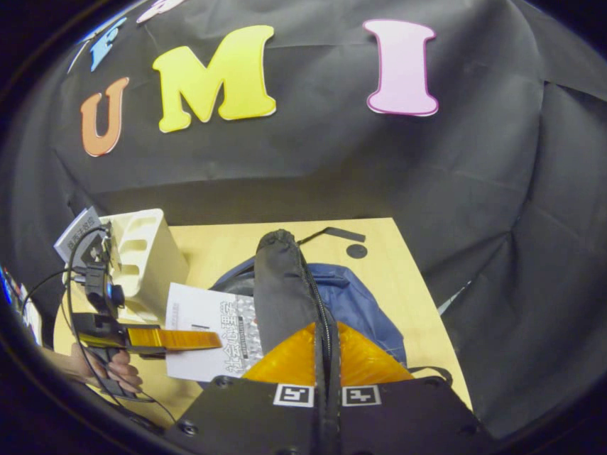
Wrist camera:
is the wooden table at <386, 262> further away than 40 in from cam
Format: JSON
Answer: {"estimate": false}
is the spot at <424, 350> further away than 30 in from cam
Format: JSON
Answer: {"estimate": false}
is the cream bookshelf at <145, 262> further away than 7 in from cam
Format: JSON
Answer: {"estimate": true}
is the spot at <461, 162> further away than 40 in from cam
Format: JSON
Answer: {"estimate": false}
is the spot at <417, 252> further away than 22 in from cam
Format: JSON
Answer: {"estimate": true}
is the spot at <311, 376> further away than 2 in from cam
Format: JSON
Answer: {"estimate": true}
